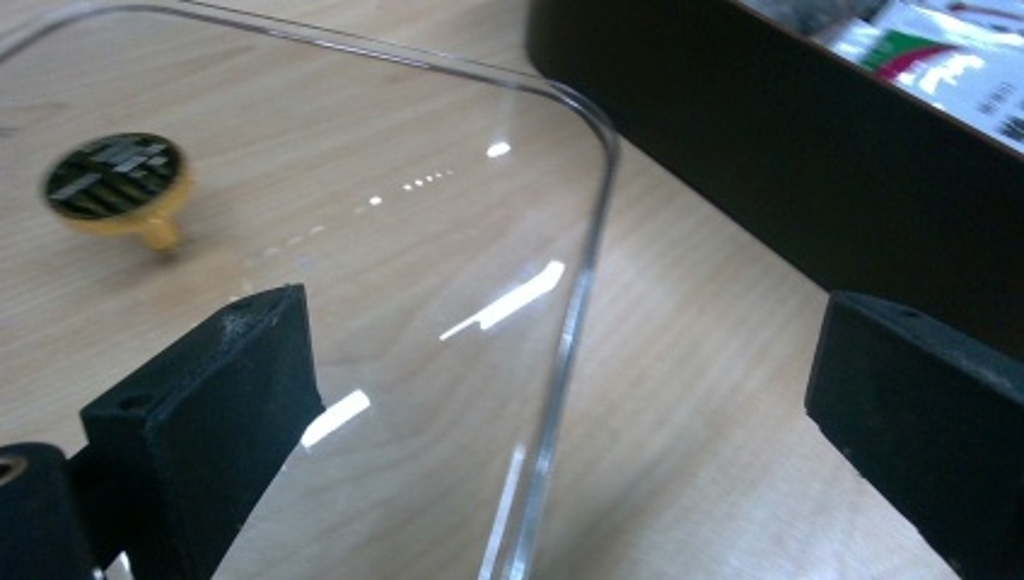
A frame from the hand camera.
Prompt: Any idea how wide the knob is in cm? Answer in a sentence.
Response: To fit around the knob, the fingers should spread 3.4 centimeters.

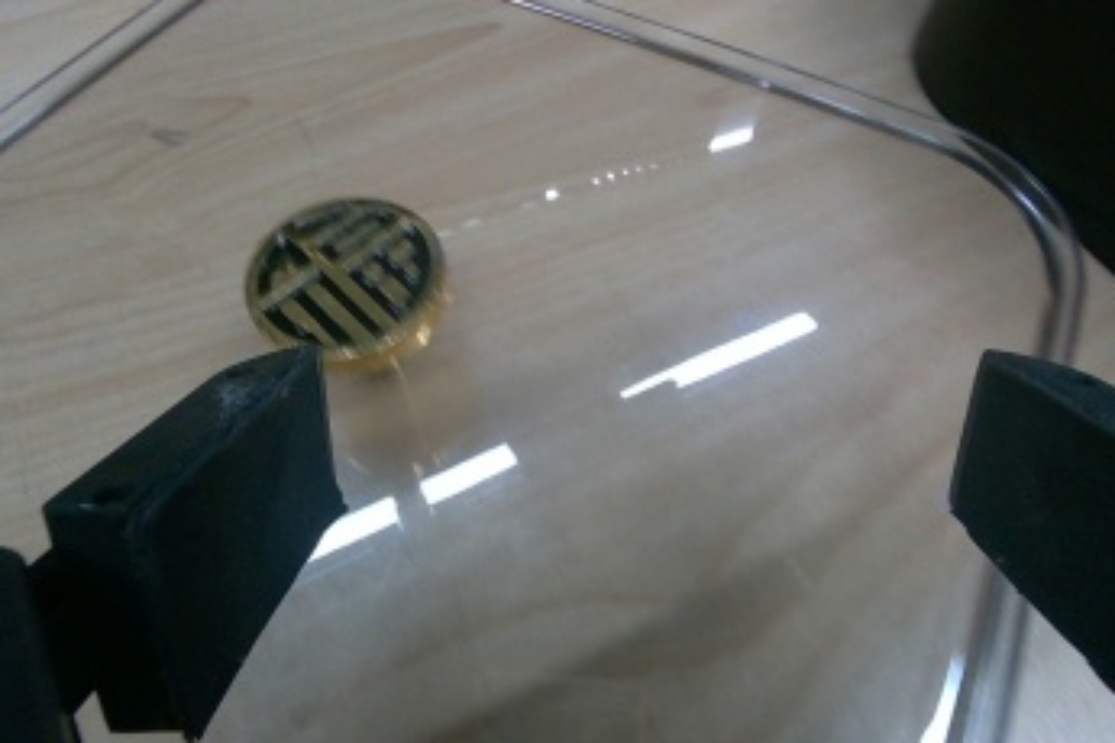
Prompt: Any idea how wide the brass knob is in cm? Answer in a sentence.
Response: To fit around the brass knob, the fingers should spread 3.3 centimeters.

